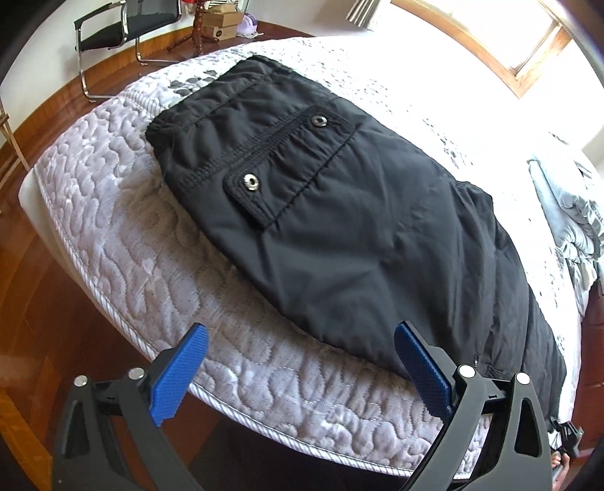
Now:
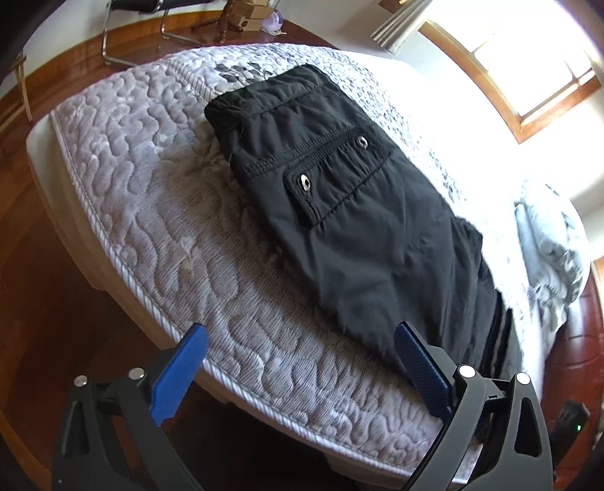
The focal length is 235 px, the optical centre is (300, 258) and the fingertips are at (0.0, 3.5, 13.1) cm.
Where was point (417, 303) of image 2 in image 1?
[416, 292]
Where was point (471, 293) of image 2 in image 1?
[487, 267]
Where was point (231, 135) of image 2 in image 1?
[165, 154]
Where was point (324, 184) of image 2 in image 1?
[277, 178]
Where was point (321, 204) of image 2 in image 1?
[273, 200]
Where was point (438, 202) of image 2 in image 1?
[430, 168]
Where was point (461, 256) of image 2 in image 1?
[469, 226]
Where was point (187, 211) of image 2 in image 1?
[146, 234]
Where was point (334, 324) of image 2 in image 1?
[308, 332]
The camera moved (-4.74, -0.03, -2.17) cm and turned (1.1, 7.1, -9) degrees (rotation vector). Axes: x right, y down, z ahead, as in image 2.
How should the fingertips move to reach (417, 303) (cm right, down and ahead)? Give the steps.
In image 1: (416, 292)
Lens distortion: too large to triangulate
Depth ≈ 20.2 cm
Right of the camera ≈ 11.2 cm
Down from the camera ≈ 4.3 cm
From the fingertips = (right, down, depth) − fingertips = (11.2, 4.3, 20.2) − (0.0, 3.5, 13.1) = (11.2, 0.8, 7.1) cm
Between the fingers? no
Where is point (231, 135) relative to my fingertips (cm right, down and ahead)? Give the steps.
In image 1: (165, 154)
Lens distortion: too large to triangulate
Depth ≈ 14.0 cm
Right of the camera ≈ -4.7 cm
Down from the camera ≈ -8.4 cm
From the fingertips = (right, down, depth) − fingertips = (-4.7, -8.4, 14.0) − (0.0, 3.5, 13.1) = (-4.7, -11.9, 0.9) cm
Between the fingers? no
